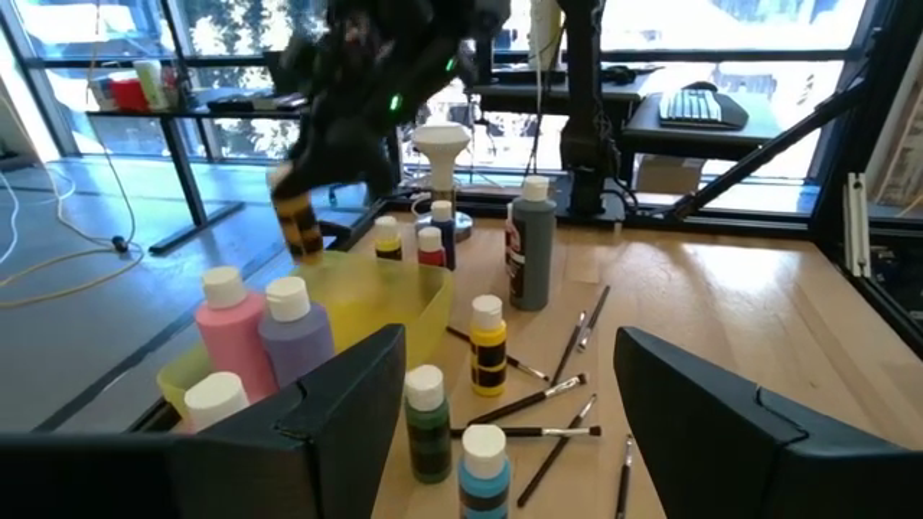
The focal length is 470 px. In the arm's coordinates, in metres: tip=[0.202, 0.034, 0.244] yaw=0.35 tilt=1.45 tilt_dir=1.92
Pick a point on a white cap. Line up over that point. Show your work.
White cap: pixel (482, 438)
Spot straight below the gripper: below the image
Error right in the image ≈ 0.000 m
Error up in the image ≈ 0.119 m
Image right, in the arm's axes = (cos(yaw), sin(yaw)) = (cos(0.35), sin(0.35)) = (0.939, 0.343)
Image up, in the arm's axes = (-sin(yaw), cos(yaw)) = (-0.343, 0.939)
Move = error right · image right + error up · image up = 0.000 · (0.939, 0.343) + 0.119 · (-0.343, 0.939) = (-0.041, 0.112) m
Target = tip + move = (0.202, 0.034) + (-0.041, 0.112) = (0.161, 0.146) m
Distance to move = √((-0.041)² + 0.112²) = 0.119 m
Lined up before moving (within 0.02 m)? 0.119 ≥ 0.02, so no
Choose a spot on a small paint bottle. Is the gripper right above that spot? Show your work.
Small paint bottle: pixel (424, 394)
Spot straight below the gripper: below the image
Error right in the image ≈ -0.039 m
Error up in the image ≈ 0.163 m
Image right, in the arm's axes = (cos(yaw), sin(yaw)) = (cos(0.35), sin(0.35)) = (0.939, 0.343)
Image up, in the arm's axes = (-sin(yaw), cos(yaw)) = (-0.343, 0.939)
Move = error right · image right + error up · image up = -0.039 · (0.939, 0.343) + 0.163 · (-0.343, 0.939) = (-0.093, 0.140) m
Target = tip + move = (0.202, 0.034) + (-0.093, 0.140) = (0.109, 0.174) m
Distance to move = √((-0.093)² + 0.140²) = 0.168 m
Lined up (within 0.02 m)? 0.168 ≥ 0.02, so no
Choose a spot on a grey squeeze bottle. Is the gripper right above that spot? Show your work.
Grey squeeze bottle: pixel (534, 208)
Spot straight below the gripper: below the image
Error right in the image ≈ 0.064 m
Error up in the image ≈ 0.403 m
Image right, in the arm's axes = (cos(yaw), sin(yaw)) = (cos(0.35), sin(0.35)) = (0.939, 0.343)
Image up, in the arm's axes = (-sin(yaw), cos(yaw)) = (-0.343, 0.939)
Move = error right · image right + error up · image up = 0.064 · (0.939, 0.343) + 0.403 · (-0.343, 0.939) = (-0.078, 0.400) m
Target = tip + move = (0.202, 0.034) + (-0.078, 0.400) = (0.124, 0.434) m
Distance to move = √((-0.078)² + 0.400²) = 0.408 m
Lined up (within 0.02 m)? 0.408 ≥ 0.02, so no
